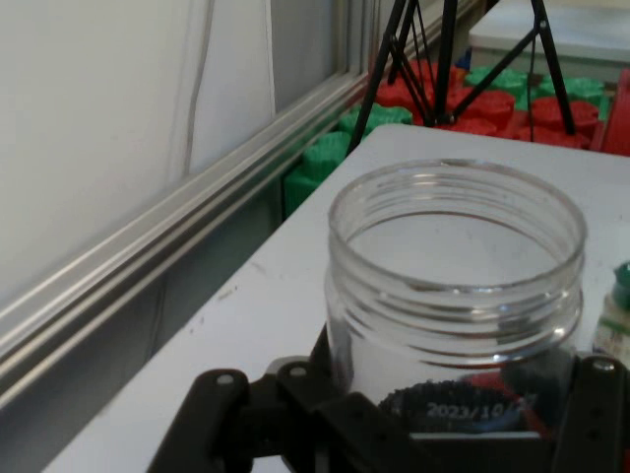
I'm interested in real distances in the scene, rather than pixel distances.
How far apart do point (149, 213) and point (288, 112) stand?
0.373 metres

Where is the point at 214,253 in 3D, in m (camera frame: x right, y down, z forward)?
(-0.163, 0.027, 0.958)

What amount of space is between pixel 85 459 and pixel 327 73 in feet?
3.116

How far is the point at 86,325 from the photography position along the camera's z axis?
0.618 meters

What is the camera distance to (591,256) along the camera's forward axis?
24.28 inches

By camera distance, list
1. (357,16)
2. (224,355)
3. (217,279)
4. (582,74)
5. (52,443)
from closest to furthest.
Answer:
(224,355), (52,443), (217,279), (357,16), (582,74)

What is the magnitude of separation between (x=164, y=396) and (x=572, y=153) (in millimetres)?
644

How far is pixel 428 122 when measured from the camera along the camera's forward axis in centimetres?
105.5

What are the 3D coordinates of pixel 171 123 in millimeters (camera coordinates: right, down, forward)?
(-194, -153, 808)

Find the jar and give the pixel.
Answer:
[455,286]

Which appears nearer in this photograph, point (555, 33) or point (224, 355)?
point (224, 355)

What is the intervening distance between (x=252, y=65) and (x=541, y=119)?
52.7 cm

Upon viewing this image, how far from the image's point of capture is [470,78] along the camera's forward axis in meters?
1.298

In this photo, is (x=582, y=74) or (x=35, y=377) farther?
(x=582, y=74)

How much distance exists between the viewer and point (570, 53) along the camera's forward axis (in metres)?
1.295

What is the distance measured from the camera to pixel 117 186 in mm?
740

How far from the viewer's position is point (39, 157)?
0.625 meters

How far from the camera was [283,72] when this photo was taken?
1051 millimetres
